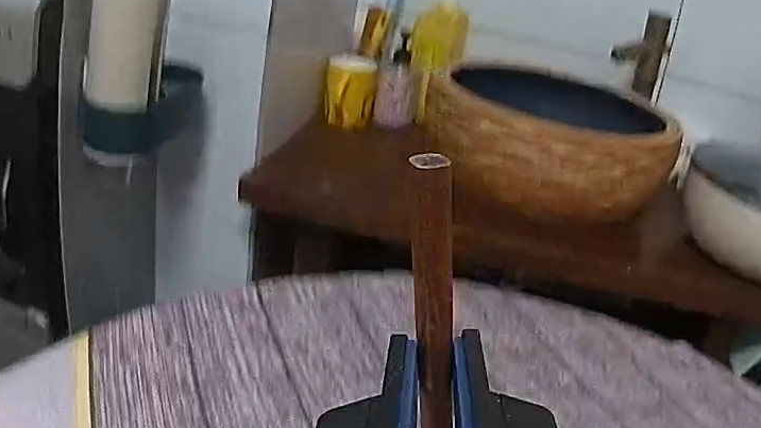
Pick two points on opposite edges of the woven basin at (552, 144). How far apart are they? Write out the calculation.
Physical span ≈ 34.0 cm
Opposite edges: (426, 109), (666, 179)
Span in pixels = √((666 - 426)² + (179 - 109)²) = 250 px
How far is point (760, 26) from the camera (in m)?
1.069
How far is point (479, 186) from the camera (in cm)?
85.4
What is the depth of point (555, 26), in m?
1.137
